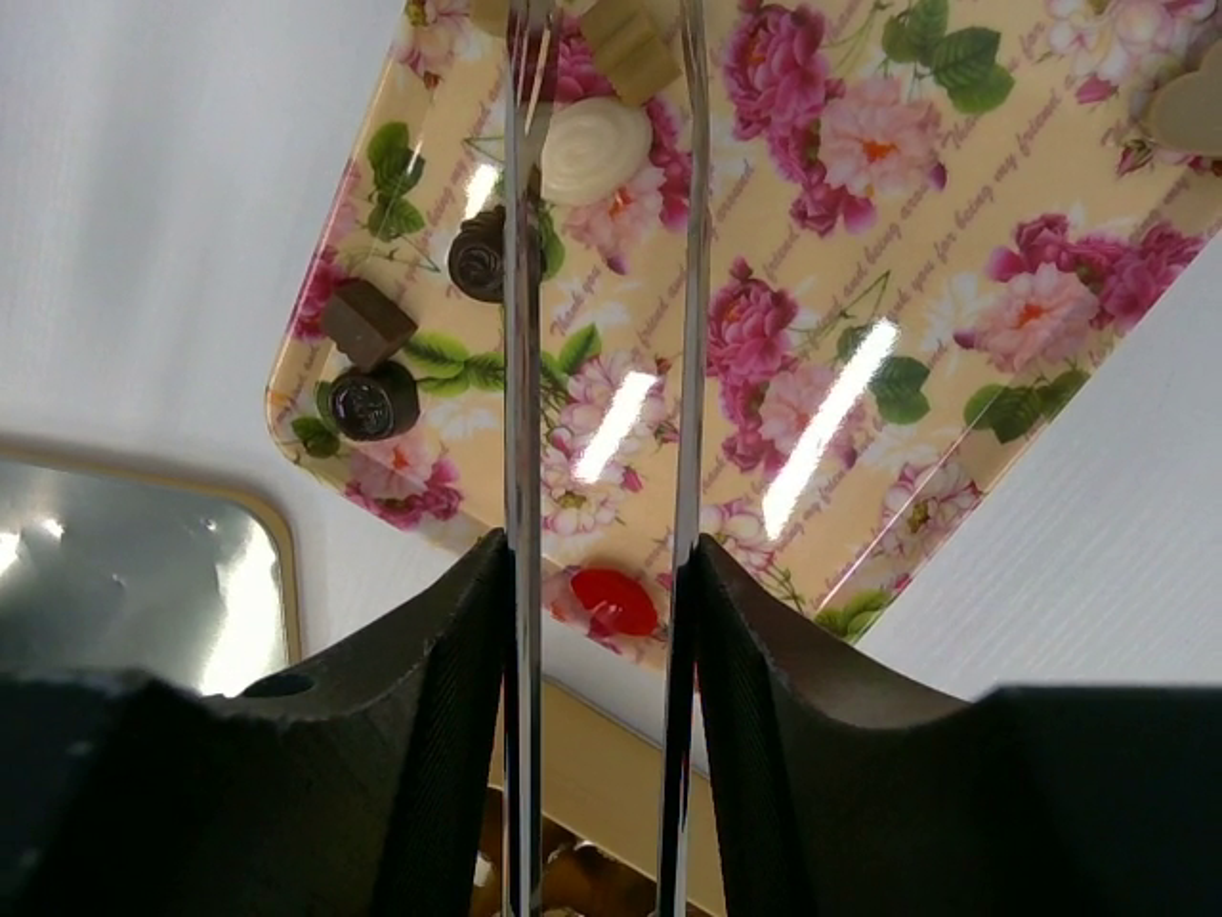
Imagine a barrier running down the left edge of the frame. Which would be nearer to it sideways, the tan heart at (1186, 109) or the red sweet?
The red sweet.

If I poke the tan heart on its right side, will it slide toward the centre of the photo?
Yes.

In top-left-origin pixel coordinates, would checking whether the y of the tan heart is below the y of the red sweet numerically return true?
Yes.

